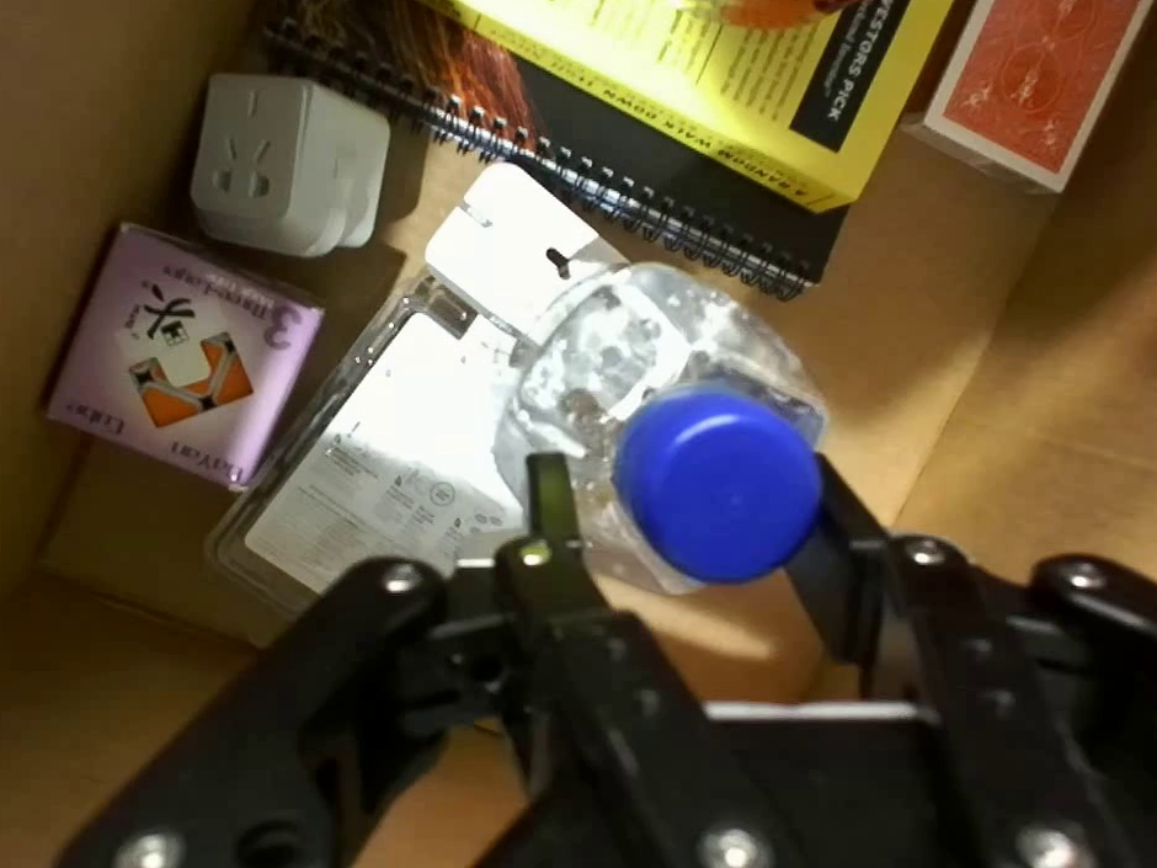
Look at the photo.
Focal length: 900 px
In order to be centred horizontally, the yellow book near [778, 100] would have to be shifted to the left.
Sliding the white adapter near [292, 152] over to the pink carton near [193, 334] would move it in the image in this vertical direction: down.
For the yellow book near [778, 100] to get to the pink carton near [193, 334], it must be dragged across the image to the left.
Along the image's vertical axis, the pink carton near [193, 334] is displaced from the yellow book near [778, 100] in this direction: down.
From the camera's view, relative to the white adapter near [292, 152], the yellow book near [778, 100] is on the right.
